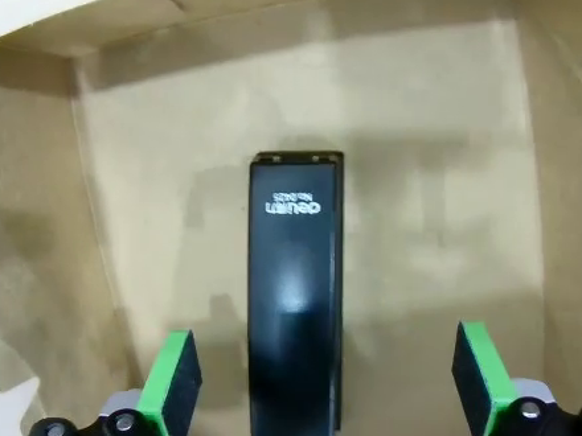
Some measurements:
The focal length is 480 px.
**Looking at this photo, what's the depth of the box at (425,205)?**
17.9 cm.

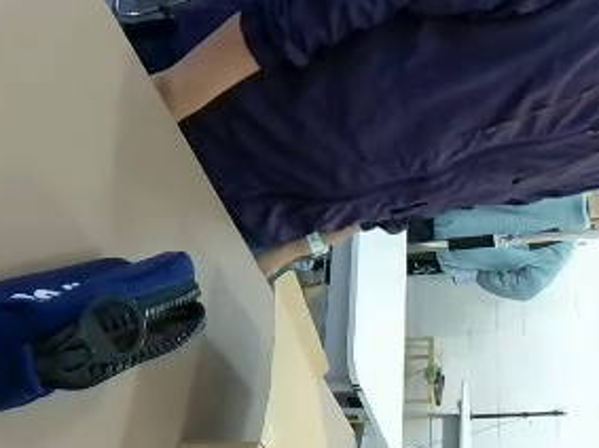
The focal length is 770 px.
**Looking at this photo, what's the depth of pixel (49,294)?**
44.1 cm.

